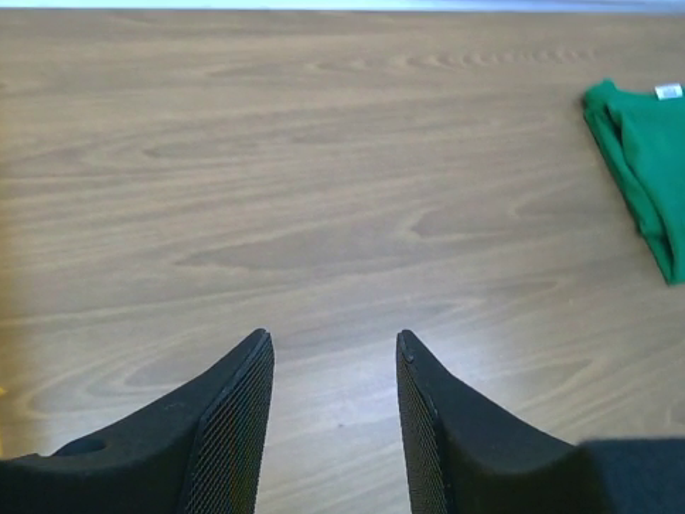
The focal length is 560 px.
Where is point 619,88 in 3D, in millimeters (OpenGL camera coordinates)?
(310, 188, -615)

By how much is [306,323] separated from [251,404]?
0.970ft

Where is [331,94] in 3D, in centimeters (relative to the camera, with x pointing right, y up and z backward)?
(-0.9, 14.5, -50.0)

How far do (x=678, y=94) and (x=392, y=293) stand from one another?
17.24 inches

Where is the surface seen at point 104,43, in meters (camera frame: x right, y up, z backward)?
(-0.194, 0.173, -0.457)

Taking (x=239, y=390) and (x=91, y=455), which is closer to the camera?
(x=91, y=455)

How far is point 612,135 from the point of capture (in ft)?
1.845

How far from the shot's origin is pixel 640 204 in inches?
21.13

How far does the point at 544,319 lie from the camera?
0.469 metres

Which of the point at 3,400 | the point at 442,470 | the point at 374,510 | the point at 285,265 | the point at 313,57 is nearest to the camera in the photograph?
the point at 442,470

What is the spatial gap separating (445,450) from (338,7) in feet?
1.789

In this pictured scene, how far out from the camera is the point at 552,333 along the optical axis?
1.528 feet

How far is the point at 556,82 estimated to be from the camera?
590mm

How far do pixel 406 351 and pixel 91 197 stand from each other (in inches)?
13.58

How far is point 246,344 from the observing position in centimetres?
13.2

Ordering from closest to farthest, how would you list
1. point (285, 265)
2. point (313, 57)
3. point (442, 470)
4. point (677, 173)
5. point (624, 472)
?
1. point (624, 472)
2. point (442, 470)
3. point (285, 265)
4. point (313, 57)
5. point (677, 173)

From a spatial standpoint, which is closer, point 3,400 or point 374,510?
point 3,400

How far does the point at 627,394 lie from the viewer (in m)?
0.462

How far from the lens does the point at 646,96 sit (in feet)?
1.988

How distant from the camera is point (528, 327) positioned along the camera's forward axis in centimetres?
46.1

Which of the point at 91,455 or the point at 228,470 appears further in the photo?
the point at 228,470

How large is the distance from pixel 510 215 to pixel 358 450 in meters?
0.253

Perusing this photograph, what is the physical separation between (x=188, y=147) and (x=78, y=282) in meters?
0.134
